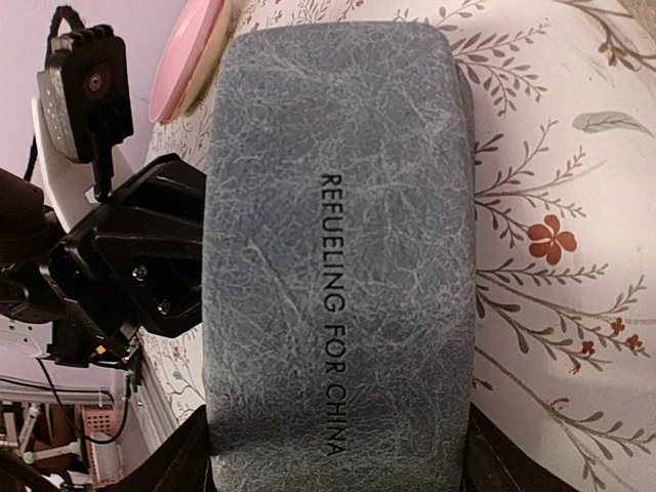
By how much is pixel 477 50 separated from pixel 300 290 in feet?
0.352

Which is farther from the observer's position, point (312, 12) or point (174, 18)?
point (174, 18)

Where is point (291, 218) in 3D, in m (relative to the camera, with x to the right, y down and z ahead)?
(-0.008, -0.006, 0.077)

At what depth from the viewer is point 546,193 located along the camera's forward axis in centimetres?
8.7

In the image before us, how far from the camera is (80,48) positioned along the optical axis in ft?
0.305

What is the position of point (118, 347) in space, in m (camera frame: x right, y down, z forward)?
(-0.103, 0.051, 0.144)

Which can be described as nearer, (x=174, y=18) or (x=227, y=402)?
(x=227, y=402)

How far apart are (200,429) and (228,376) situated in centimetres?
1.7

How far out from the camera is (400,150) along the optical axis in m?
0.076

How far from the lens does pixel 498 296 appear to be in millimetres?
96

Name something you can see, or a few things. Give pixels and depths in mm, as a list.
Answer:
- lid (338, 256): 75 mm

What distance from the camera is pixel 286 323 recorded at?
75 millimetres

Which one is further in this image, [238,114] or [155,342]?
[155,342]

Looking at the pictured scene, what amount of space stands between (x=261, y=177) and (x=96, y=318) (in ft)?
0.381

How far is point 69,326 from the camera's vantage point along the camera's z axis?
401 mm

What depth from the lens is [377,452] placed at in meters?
0.070

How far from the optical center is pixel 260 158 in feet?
0.259
